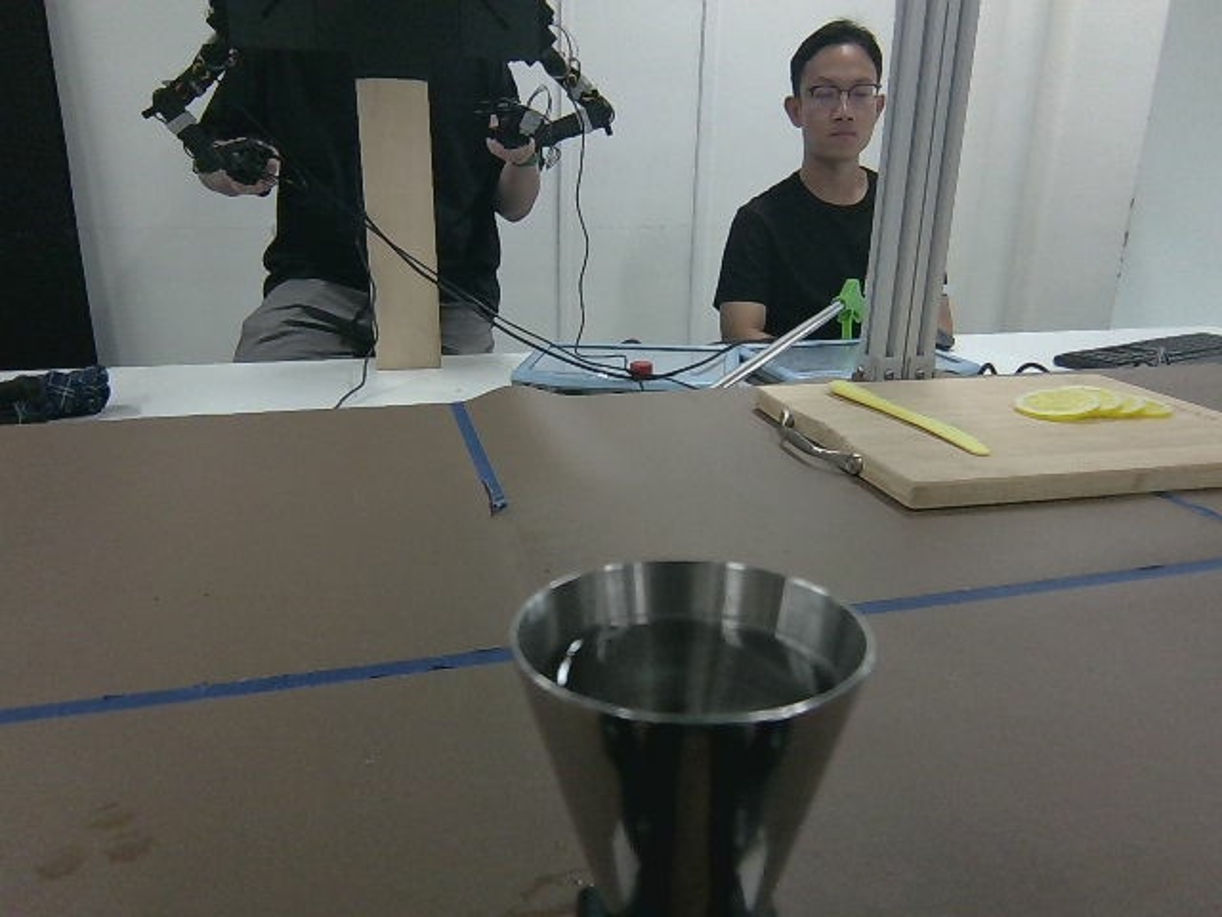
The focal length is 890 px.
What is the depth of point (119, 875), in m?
0.245
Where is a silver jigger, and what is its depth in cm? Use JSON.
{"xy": [694, 682], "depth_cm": 17.9}
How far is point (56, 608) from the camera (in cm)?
39.1
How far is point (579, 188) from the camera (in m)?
2.575
